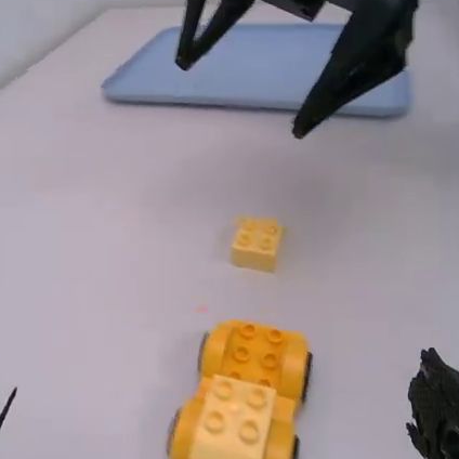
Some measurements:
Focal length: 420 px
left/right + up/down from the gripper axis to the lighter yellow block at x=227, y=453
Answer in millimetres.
right by 12 mm, down by 96 mm

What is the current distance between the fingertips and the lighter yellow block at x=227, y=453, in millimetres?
110 mm

